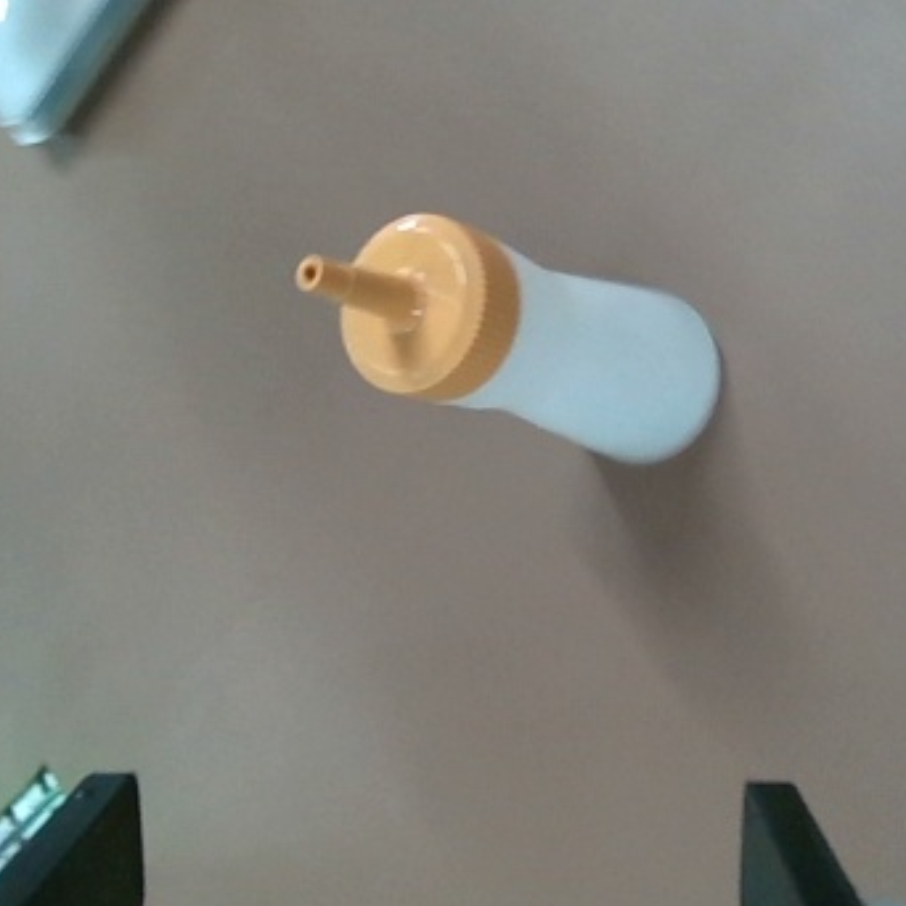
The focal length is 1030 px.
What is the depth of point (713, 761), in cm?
39.5
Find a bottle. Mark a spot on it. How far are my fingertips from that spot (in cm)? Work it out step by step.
Where the fingertips would meet: at (450, 801), depth ≈ 16.4 cm
Bottle: at (454, 319), depth ≈ 28.6 cm
Forward = object depth - fingertip depth = 28.6 - 16.4 = 12.2 cm
Right of the fingertips ≈ -0.7 cm
Down from the fingertips ≈ -9.0 cm
Distance = √(forward² + right² + down²) = √(12.2² + (-0.7)² + (-9.0)²) = 15.2 cm
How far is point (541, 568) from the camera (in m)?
0.444
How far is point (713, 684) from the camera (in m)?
0.398
